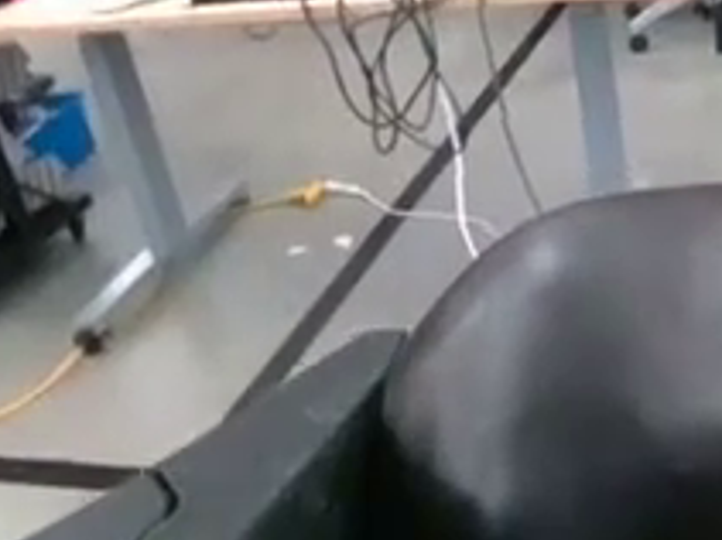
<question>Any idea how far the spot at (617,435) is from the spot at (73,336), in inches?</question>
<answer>Approximately 109.0 in.</answer>
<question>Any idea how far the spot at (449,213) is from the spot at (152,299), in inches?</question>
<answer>Approximately 30.4 in.</answer>
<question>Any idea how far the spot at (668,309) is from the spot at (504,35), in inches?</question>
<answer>Approximately 153.4 in.</answer>
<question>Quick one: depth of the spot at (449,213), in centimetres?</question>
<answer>Somewhere near 295.2 cm.</answer>
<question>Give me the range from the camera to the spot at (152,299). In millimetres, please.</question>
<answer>The camera is 2912 mm from the spot at (152,299).</answer>
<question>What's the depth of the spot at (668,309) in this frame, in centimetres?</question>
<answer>7.2 cm, roughly.</answer>
